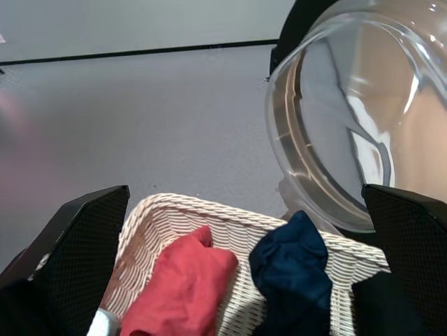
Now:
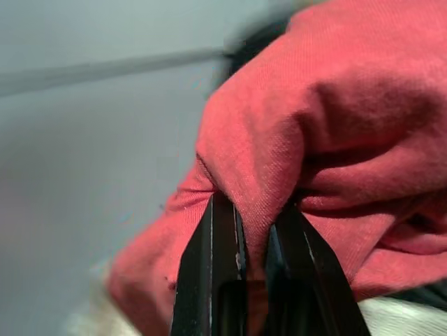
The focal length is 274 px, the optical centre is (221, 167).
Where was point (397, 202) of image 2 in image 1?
on the gripper
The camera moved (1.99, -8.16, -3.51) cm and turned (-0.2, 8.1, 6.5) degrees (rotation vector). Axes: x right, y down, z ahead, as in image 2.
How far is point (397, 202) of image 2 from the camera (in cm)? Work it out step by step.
Same point in image 1: it moves with the camera, so can't triangulate
Depth: about 9.1 cm
